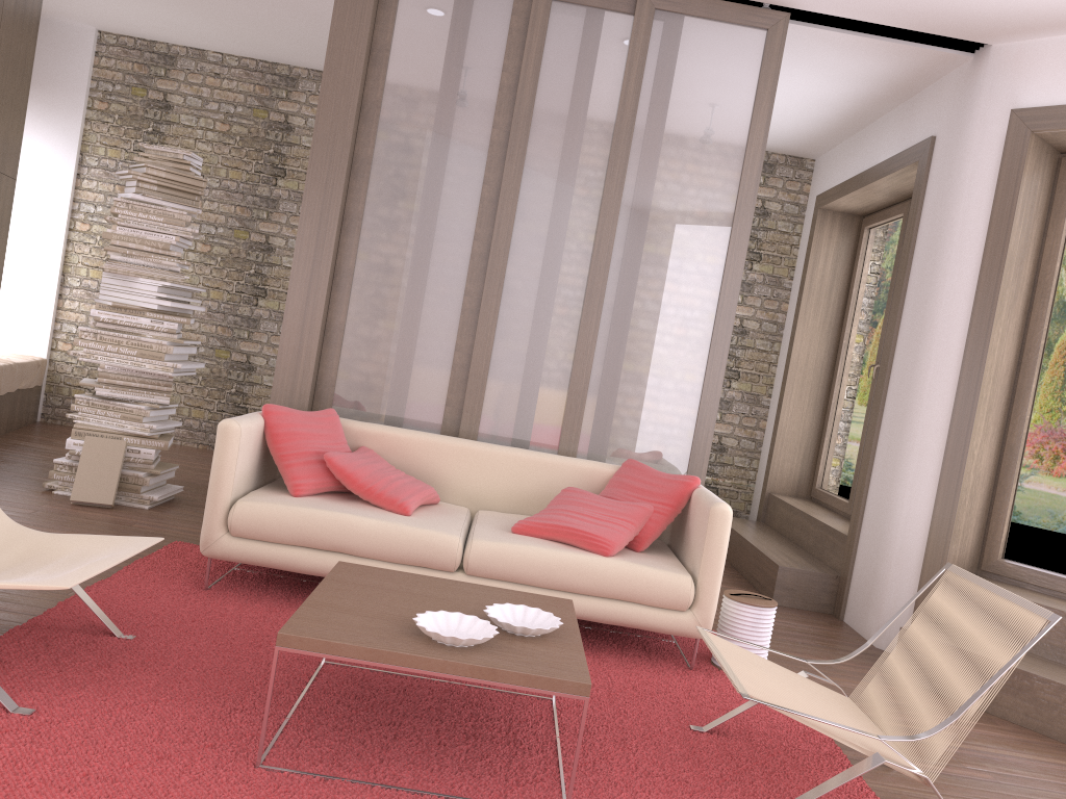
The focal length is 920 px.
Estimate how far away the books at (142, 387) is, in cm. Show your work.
Edge pixels: (96, 386), (173, 390)
Actual size ≈ 46.3 cm
Apparent size = sqrt((173 - 96)^2 + (390 - 386)^2) = 77 px
Distance = focal length * actual size / apparent size = 920 * 46.3 / 77 = 553.2 cm
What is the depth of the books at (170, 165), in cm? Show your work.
Edge pixels: (130, 163), (201, 172)
Actual size ≈ 42.4 cm
Apparent size = sqrt((201 - 130)^2 + (172 - 163)^2) = 72 px
Distance = focal length * actual size / apparent size = 920 * 42.4 / 72 = 541.8 cm
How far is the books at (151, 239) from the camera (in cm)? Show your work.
Edge pixels: (110, 229), (190, 246)
Actual size ≈ 48.6 cm
Apparent size = sqrt((190 - 110)^2 + (246 - 229)^2) = 82 px
Distance = focal length * actual size / apparent size = 920 * 48.6 / 82 = 545.3 cm
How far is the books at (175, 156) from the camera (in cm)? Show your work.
Edge pixels: (142, 147), (202, 161)
Actual size ≈ 36.7 cm
Apparent size = sqrt((202 - 142)^2 + (161 - 147)^2) = 62 px
Distance = focal length * actual size / apparent size = 920 * 36.7 / 62 = 544.6 cm
